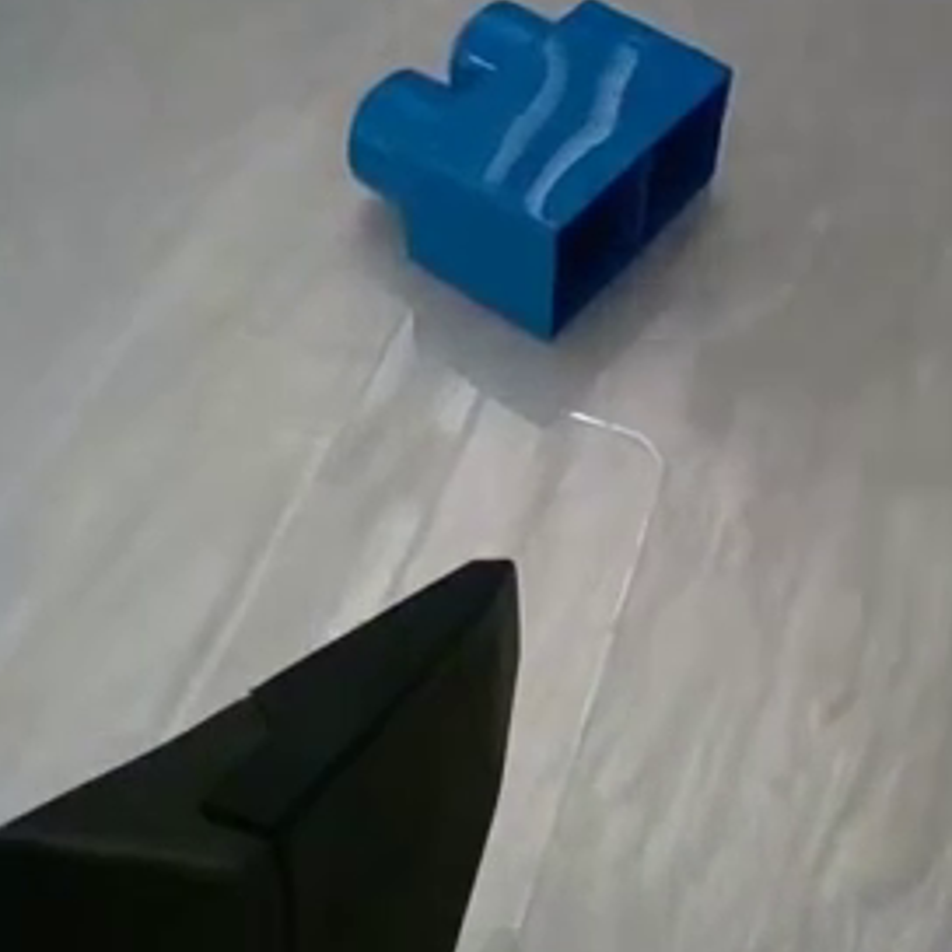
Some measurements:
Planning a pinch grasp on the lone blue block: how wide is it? around 68 millimeters
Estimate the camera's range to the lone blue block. around 213 millimeters
